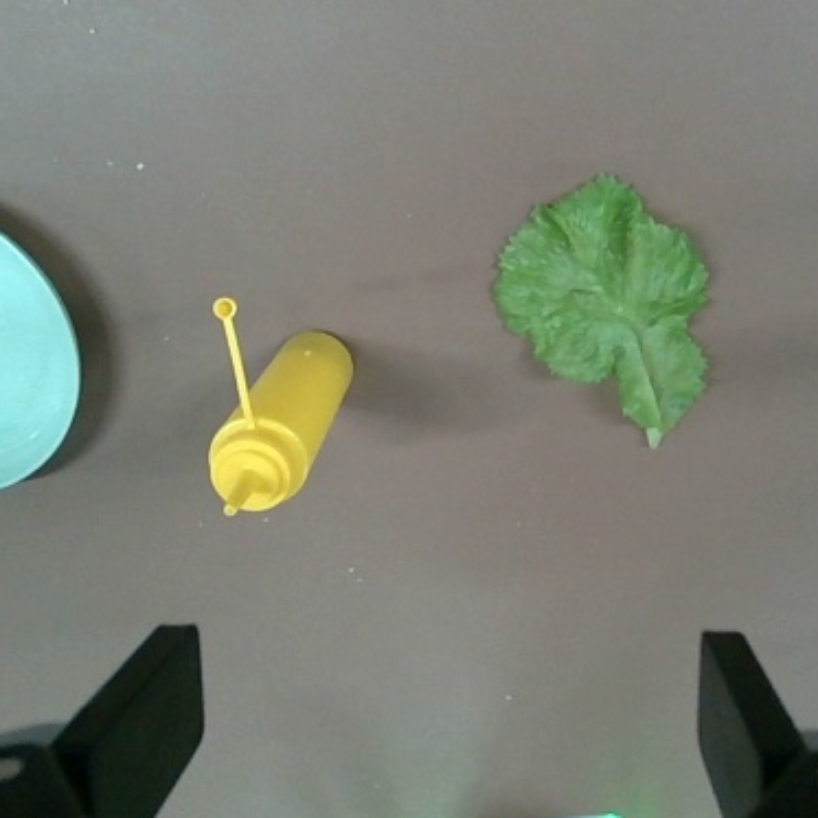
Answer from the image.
In the camera image, is it false that the yellow squeeze bottle at x=268, y=446 isn't on the lettuce leaf's right?
Answer: No.
Coming at the lettuce leaf from the same side as the yellow squeeze bottle at x=268, y=446: is that the right or left in the camera image?
Answer: Left.
Going from the top of the image toward the bottom, which do you get to later: the lettuce leaf or the yellow squeeze bottle at x=268, y=446?
Answer: The yellow squeeze bottle.
